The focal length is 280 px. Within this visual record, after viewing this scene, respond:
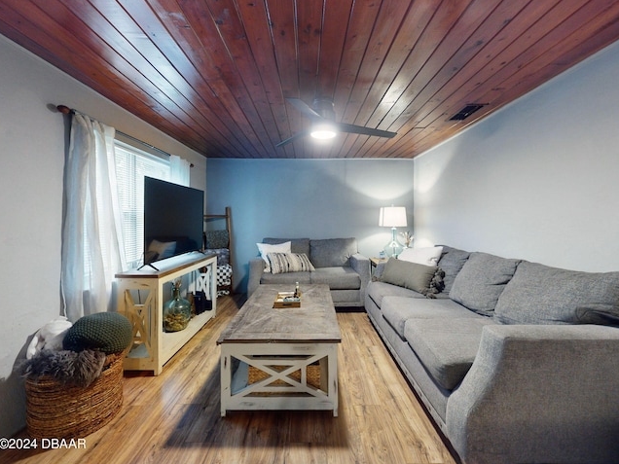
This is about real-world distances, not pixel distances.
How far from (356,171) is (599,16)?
3.29 meters

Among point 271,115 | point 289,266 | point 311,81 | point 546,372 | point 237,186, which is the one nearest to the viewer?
point 546,372

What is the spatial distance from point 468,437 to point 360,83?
216 cm

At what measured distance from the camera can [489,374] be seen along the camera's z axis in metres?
1.24

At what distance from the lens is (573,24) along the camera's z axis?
4.65 feet

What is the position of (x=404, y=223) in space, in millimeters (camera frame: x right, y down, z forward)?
(1369, -129, 4005)

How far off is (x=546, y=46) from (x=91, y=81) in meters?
2.96

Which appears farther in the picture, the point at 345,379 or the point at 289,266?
the point at 289,266

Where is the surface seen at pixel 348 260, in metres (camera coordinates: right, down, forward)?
(0.60, 0.43, 4.24)

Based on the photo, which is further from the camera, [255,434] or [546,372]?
[255,434]

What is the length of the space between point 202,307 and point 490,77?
349cm

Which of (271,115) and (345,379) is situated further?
(271,115)

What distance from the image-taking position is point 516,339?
1.21 meters

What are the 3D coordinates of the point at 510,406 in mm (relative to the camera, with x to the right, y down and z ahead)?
(896, 776, 1240)

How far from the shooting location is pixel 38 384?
4.86 feet

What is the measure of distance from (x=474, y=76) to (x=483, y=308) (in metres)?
1.69

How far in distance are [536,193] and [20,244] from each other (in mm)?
3518

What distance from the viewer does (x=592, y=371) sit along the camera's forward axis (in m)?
1.22

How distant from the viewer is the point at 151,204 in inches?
95.4

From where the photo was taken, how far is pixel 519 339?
1.21 metres

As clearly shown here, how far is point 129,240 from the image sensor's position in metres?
2.76

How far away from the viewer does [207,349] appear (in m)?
2.64

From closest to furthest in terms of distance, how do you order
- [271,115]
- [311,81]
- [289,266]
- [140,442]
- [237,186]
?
[140,442] < [311,81] < [271,115] < [289,266] < [237,186]
